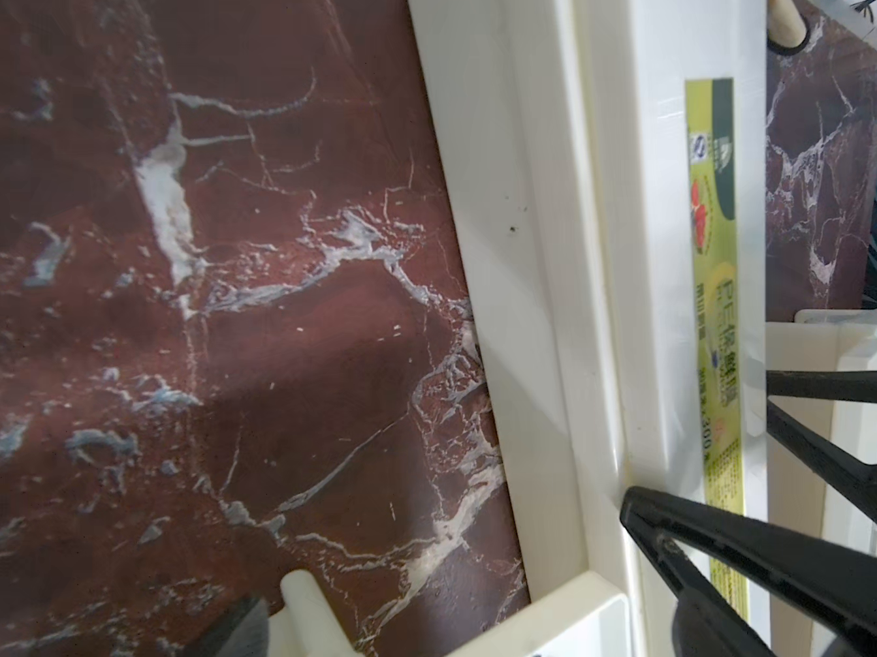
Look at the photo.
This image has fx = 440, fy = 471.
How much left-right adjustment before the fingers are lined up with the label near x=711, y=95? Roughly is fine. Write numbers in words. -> Right: seven centimetres
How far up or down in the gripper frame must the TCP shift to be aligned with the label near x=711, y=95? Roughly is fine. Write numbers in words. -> Up: ten centimetres
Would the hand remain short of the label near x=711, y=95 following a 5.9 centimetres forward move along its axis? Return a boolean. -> True
